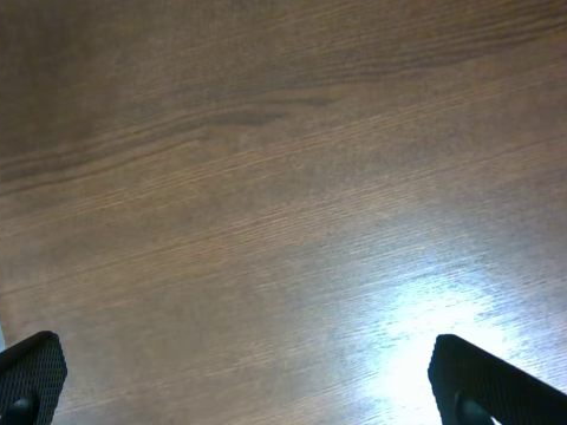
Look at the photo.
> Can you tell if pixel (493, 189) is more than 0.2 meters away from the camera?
yes
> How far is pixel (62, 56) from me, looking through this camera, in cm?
roughly 27.5 centimeters
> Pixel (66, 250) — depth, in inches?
roughly 11.2 inches
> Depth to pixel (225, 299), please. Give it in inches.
roughly 11.9 inches
